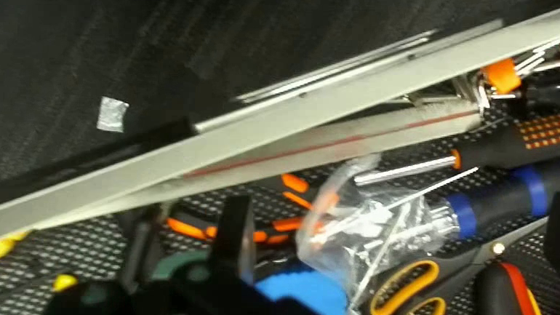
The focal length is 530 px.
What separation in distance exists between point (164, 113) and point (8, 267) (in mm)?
870

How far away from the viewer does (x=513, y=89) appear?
424 mm

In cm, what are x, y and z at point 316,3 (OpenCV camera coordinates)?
(8.7, -35.8, 127.4)

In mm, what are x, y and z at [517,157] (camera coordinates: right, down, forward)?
(196, 0, 428)

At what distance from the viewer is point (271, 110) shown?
34.3 centimetres

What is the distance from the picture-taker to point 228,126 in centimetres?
34.0

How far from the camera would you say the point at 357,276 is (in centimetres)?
43.3

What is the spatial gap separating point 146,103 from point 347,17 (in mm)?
509

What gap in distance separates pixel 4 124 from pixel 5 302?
3.013 ft

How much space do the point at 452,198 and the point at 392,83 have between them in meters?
0.140

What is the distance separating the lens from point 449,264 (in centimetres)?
45.4

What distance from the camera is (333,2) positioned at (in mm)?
1278

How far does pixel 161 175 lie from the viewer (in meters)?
0.340

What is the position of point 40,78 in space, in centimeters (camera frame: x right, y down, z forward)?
(-52.0, -17.0, 123.5)

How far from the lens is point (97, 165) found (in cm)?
34.8

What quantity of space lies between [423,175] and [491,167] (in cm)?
6.2

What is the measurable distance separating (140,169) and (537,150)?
12.21 inches

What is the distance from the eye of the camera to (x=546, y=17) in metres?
0.350
